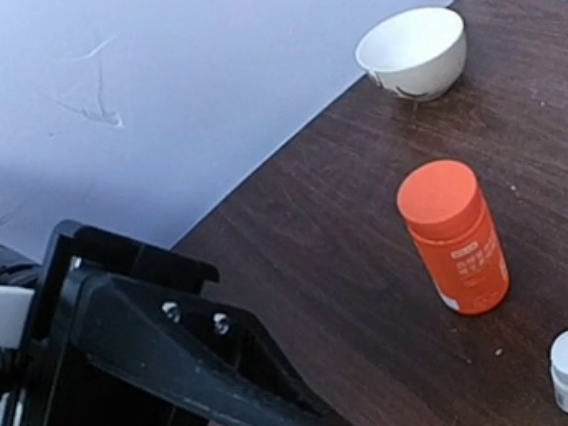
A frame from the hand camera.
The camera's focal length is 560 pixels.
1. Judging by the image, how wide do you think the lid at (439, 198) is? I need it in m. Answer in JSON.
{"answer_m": 0.051}
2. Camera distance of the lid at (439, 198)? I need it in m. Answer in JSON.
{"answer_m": 0.328}
